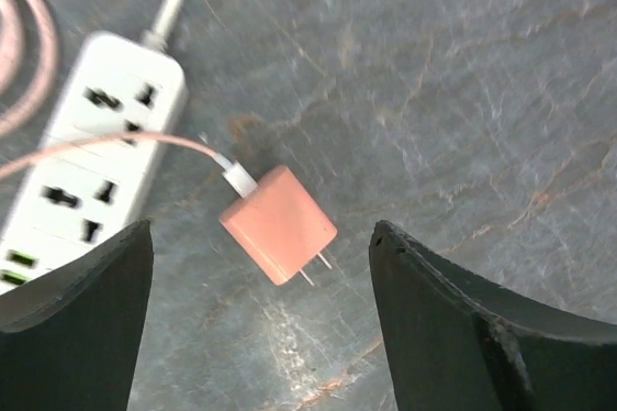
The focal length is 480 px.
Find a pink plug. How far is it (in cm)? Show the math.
Position in the image: (278, 224)
Endpoints: (251, 191), (311, 260)
Size in pixels = √((311 - 251)² + (260 - 191)²) = 91 px
Physical size ≈ 4.4 cm
Depth = focal length · physical size / size in pixels = 480 · 4.4 / 91 = 23.2 cm
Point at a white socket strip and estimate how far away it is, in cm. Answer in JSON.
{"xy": [83, 186], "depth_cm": 21.8}
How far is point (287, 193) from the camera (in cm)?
22.9
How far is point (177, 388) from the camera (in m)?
0.244
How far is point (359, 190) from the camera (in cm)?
26.4
